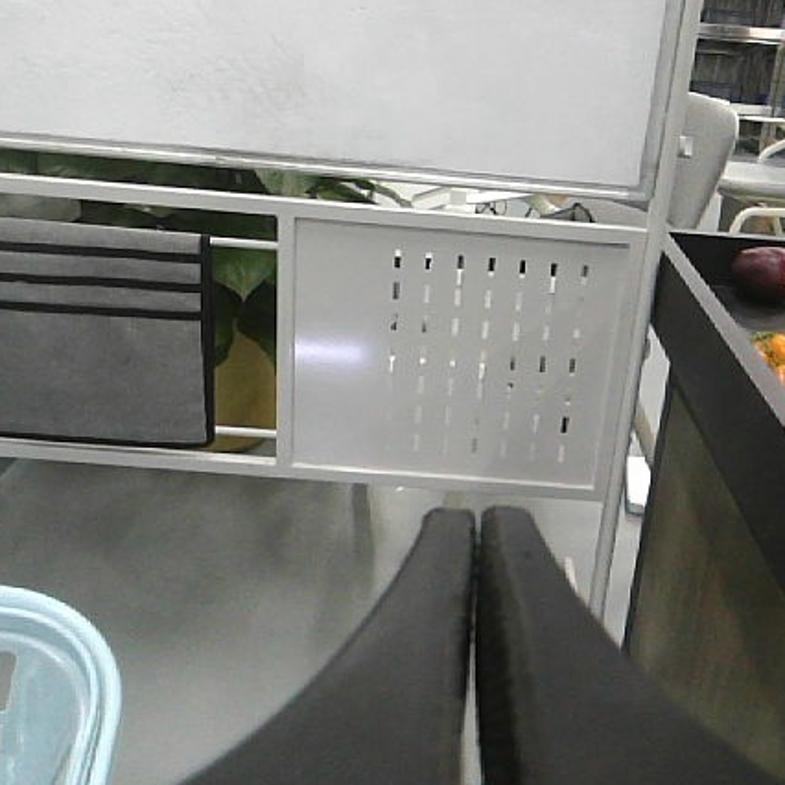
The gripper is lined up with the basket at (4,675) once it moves 187 mm to the left and 184 mm down.
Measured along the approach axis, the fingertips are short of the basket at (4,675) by 198 mm.
